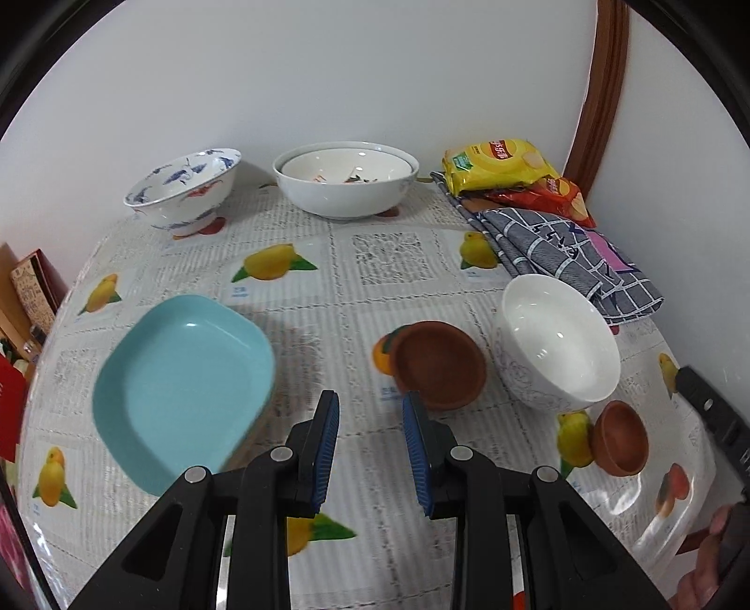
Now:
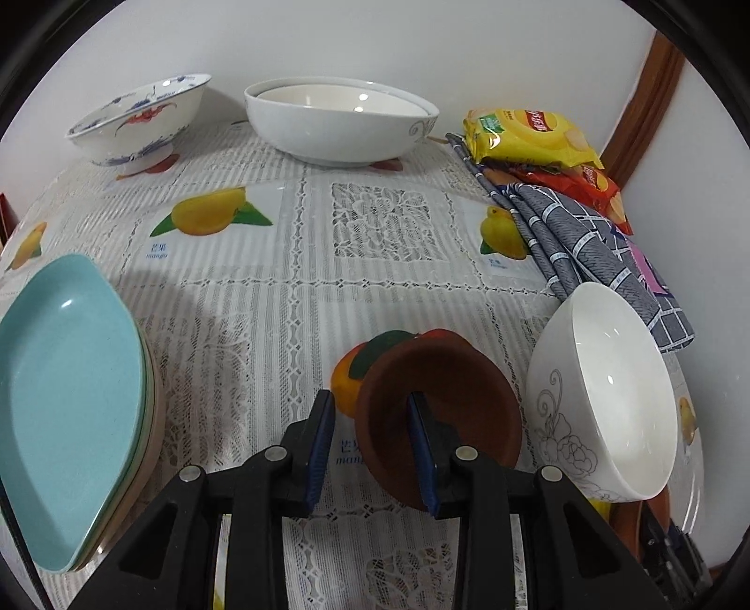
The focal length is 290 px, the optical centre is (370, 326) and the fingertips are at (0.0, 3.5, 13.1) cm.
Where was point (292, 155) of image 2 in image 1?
[317, 214]
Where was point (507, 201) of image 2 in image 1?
[481, 224]
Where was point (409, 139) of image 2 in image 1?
[400, 194]
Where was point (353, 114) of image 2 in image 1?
[357, 183]
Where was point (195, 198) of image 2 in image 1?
[257, 253]
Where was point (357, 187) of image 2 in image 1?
[369, 236]
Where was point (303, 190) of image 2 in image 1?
[333, 242]
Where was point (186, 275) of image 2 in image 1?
[266, 306]
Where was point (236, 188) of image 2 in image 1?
[284, 244]
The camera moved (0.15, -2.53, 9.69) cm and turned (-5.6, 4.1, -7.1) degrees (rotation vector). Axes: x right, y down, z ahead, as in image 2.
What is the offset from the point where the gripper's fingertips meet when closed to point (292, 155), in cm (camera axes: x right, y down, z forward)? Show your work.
Same point in image 1: (317, 214)
Lens distortion: too large to triangulate
Depth by eye ≈ 21.9 cm
Right of the camera ≈ -7.0 cm
Down from the camera ≈ -15.3 cm
Offset = (right, down, depth) - fingertips = (-7.0, -15.3, 21.9) - (0.0, 3.5, 13.1) = (-7.0, -18.8, 8.8) cm
Between the fingers? no
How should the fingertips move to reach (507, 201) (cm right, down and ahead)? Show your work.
Same point in image 1: (481, 224)
Lens distortion: too large to triangulate
Depth by eye ≈ 25.3 cm
Right of the camera ≈ 14.1 cm
Down from the camera ≈ -12.9 cm
Offset = (right, down, depth) - fingertips = (14.1, -12.9, 25.3) - (0.0, 3.5, 13.1) = (14.1, -16.4, 12.2) cm
Between the fingers? no
